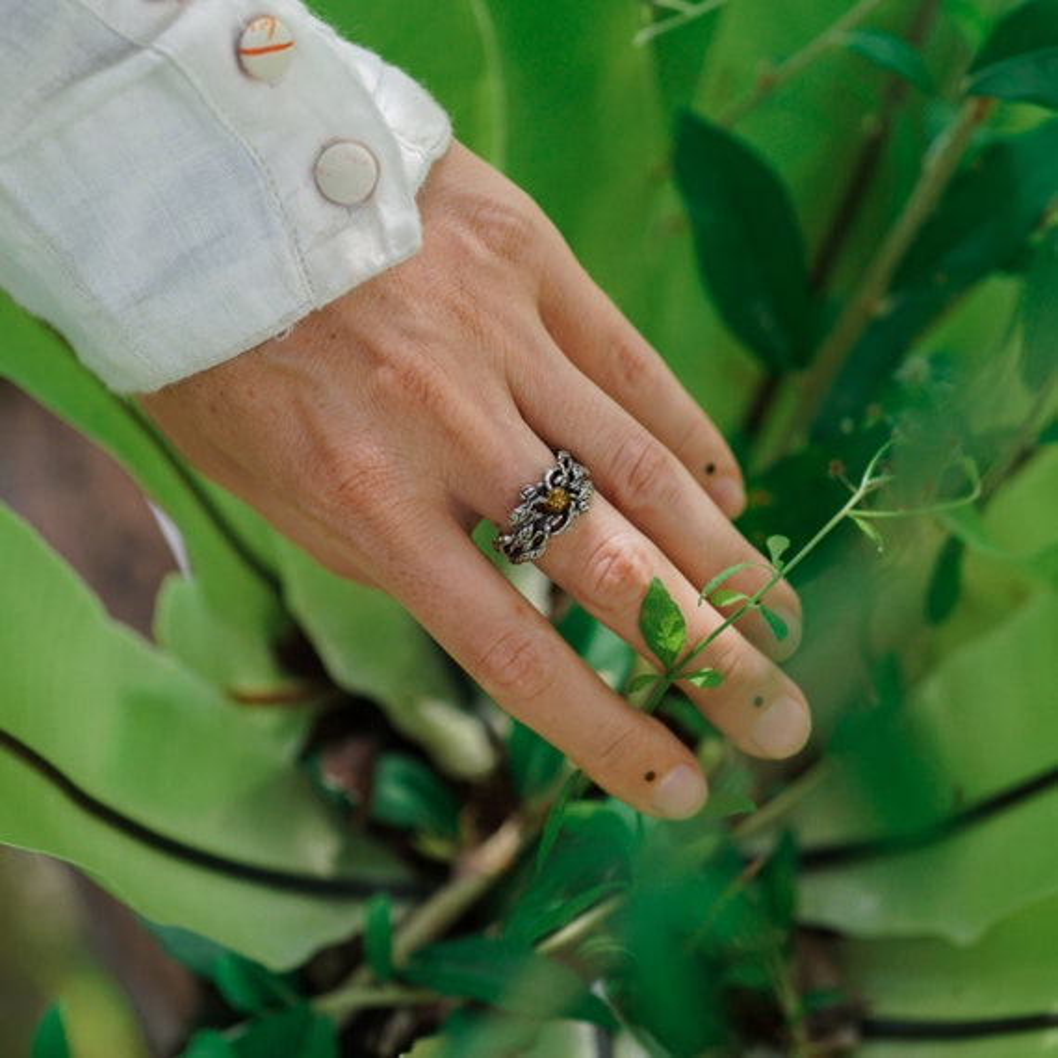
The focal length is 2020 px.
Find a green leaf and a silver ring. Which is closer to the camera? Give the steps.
Green leaf: at (747, 244), depth ≈ 46.6 cm
Silver ring: at (546, 509), depth ≈ 36.9 cm
Depths: 36.9 < 46.6
Answer: silver ring
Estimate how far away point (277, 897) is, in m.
0.463
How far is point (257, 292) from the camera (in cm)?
36.2
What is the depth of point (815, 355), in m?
0.495
